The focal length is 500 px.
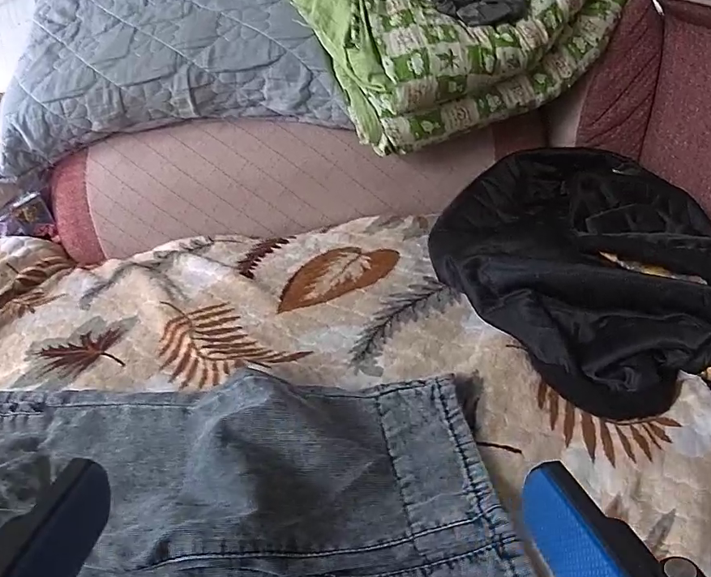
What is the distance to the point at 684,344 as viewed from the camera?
373 mm

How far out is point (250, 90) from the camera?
648 millimetres

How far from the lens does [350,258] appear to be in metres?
0.634

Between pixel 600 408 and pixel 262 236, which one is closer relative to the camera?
pixel 600 408

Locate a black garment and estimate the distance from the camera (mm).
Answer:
(603, 280), 444 mm

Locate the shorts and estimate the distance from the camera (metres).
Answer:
(222, 540), 0.279 metres

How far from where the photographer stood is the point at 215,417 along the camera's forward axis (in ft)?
1.303

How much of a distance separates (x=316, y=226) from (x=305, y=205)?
36 millimetres

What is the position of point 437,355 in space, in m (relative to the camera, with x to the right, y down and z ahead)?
(0.076, 0.061, 0.456)

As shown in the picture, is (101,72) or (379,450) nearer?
(379,450)

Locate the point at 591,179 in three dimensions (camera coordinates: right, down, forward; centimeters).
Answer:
(29.5, -13.8, 56.3)

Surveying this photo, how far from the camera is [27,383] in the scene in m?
0.467

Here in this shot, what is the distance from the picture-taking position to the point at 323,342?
50.0cm

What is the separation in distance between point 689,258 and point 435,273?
0.278 m

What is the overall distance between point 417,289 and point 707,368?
32.3 centimetres

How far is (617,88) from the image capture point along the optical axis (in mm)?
661

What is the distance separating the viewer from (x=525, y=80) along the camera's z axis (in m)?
0.627

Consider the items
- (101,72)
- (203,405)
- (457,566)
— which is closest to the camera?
(457,566)

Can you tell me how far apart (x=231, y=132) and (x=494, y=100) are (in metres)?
0.377
